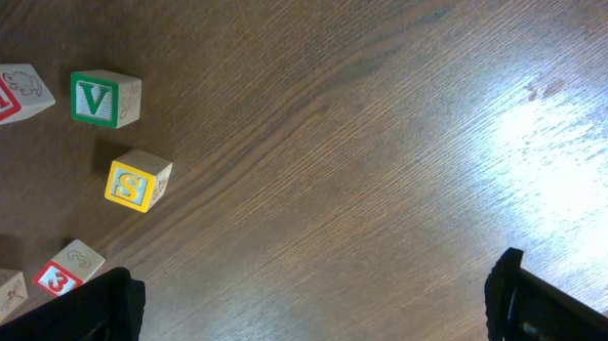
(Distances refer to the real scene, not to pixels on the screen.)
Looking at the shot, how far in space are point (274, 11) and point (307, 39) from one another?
0.089 ft

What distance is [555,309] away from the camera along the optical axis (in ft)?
0.231

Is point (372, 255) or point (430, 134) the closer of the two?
point (430, 134)

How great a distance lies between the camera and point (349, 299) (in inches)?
11.49

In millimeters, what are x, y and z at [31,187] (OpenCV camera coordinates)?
(-217, 14, 258)

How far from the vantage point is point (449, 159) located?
24.6 centimetres

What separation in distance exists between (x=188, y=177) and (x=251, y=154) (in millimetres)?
54

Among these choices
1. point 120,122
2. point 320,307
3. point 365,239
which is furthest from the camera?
point 320,307

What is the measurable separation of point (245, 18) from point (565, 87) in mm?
221

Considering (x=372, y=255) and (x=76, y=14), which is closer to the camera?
(x=76, y=14)

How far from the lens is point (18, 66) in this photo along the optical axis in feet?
0.705

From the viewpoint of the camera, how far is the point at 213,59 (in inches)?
8.81

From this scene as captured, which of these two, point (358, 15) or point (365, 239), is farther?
point (365, 239)

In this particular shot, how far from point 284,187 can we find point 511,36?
18.5 cm

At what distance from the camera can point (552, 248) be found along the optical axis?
0.271m

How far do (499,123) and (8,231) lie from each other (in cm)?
39.8

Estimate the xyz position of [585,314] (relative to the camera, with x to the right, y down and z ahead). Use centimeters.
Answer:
(5.5, 2.8, 6.6)

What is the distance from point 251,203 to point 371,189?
0.306ft

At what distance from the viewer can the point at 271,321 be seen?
30.1cm

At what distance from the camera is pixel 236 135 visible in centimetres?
24.2

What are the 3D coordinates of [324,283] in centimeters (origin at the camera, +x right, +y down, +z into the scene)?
(1.7, 9.7, 28.6)

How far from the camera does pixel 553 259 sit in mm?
275

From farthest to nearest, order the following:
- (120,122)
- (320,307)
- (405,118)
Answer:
(320,307) > (405,118) > (120,122)
